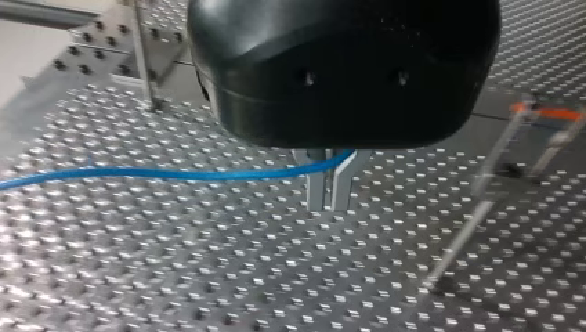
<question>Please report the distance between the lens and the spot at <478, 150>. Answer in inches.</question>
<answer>Its depth is about 16.6 inches.</answer>
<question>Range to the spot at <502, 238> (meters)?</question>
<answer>Around 0.350 meters.</answer>
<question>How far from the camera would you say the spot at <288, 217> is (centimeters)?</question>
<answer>Somewhere near 34.3 centimeters.</answer>
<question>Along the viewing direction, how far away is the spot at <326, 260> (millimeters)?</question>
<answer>Its depth is about 322 millimeters.</answer>
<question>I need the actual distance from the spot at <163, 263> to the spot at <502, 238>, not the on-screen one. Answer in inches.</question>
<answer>They're about 10.7 inches apart.</answer>
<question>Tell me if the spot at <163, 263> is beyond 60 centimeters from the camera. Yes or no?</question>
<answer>No.</answer>
